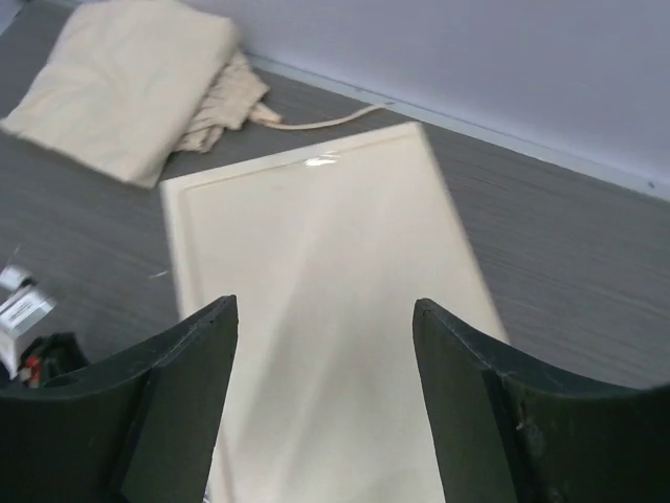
How far is it from the spot at 433,101 over to the folded beige cloth near 126,84? In centimeters, please. A rough figure will do. Digits only.
Answer: 41
the depth at the folded beige cloth near 126,84? In centimeters, please. A rough figure will do. Digits only.
Answer: 54
Which one is less deep in the scene, the spot at 225,356 or the spot at 263,243?
Answer: spot at 225,356
What distance separates the spot at 433,101 from the camera? In centimeters, please. A rough figure will do. Digits only.
Answer: 56
